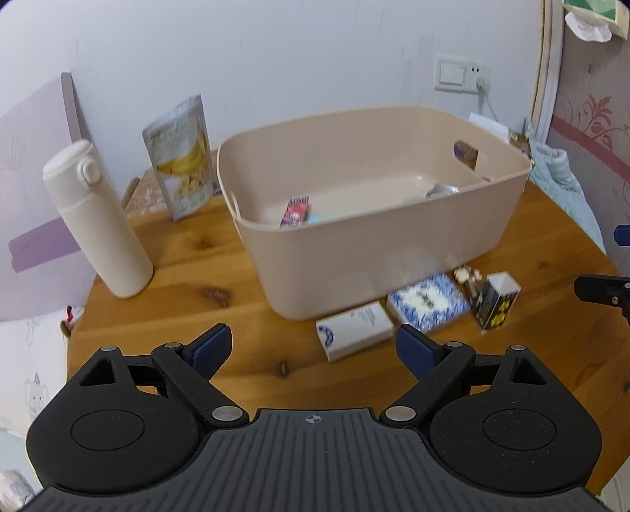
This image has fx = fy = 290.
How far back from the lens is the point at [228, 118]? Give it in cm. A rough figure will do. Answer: 53 centimetres from the camera.
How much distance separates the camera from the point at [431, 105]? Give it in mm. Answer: Somewhere near 594 millimetres.
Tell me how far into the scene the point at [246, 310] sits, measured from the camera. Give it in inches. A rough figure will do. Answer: Around 11 inches.
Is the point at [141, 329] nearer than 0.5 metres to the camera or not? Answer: yes
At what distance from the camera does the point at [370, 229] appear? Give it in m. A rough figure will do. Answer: It's roughly 0.19 metres from the lens.
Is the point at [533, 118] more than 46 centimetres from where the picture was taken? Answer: yes
